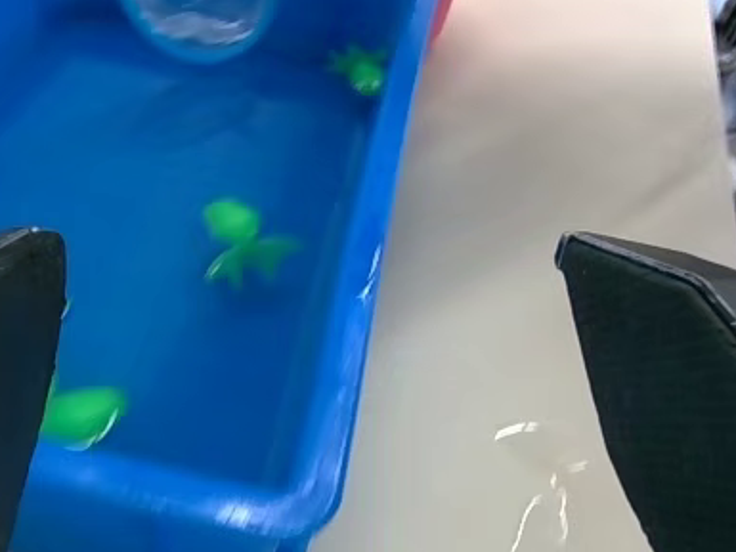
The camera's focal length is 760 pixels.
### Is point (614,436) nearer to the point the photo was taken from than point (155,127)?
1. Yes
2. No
1. Yes

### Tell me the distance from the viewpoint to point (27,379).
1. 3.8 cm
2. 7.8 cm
2. 7.8 cm

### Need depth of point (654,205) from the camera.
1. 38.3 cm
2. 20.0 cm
1. 38.3 cm

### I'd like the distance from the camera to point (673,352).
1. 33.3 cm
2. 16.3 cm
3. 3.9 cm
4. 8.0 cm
4. 8.0 cm

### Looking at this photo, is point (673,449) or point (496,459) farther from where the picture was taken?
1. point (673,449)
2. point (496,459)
2. point (496,459)

